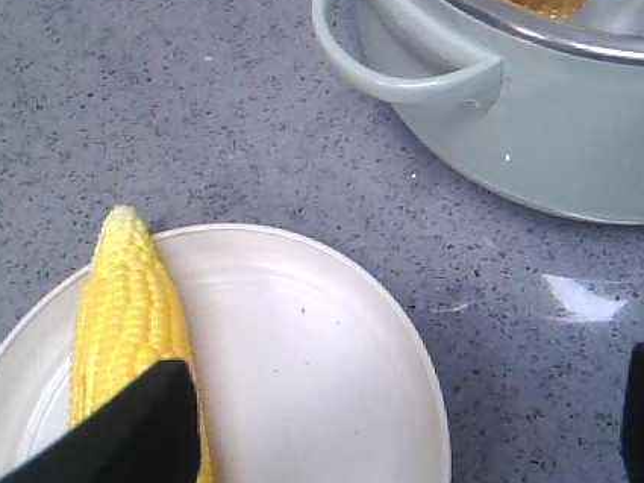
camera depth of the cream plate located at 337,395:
31.8 centimetres
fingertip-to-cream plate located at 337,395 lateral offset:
2.7 centimetres left
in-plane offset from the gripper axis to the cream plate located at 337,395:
2.7 centimetres left, 11.7 centimetres down
